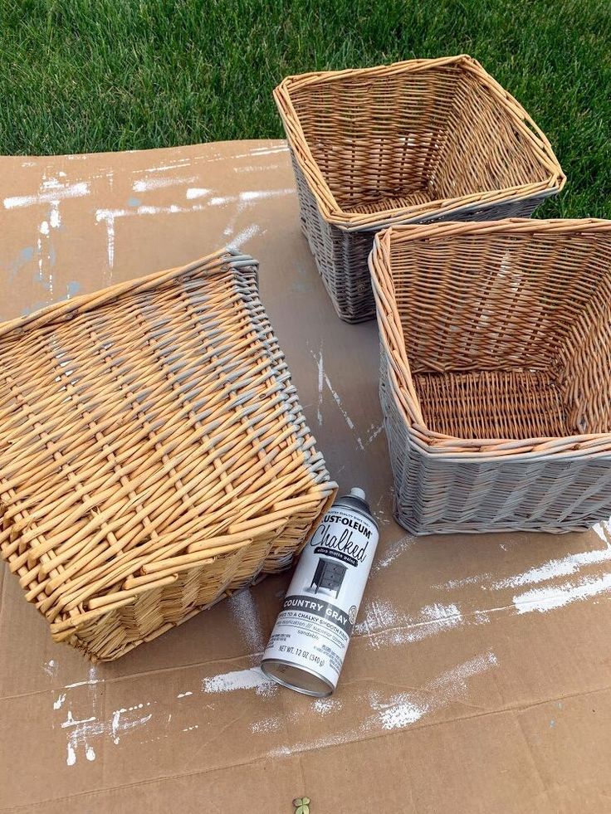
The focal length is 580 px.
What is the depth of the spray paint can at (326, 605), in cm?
70.0
